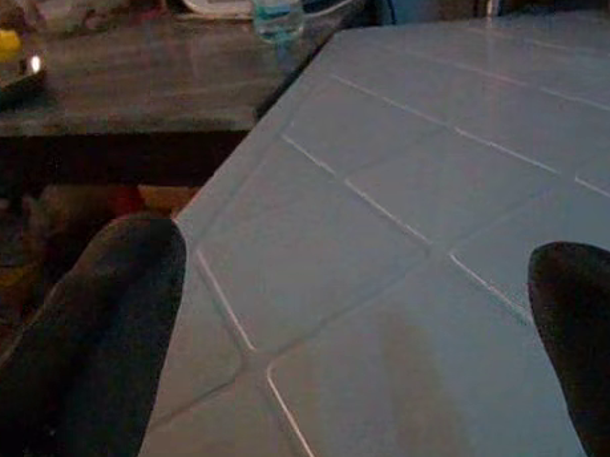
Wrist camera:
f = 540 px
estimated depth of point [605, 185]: 296 millimeters
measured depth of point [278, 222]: 313 millimeters
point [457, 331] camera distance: 220 millimeters
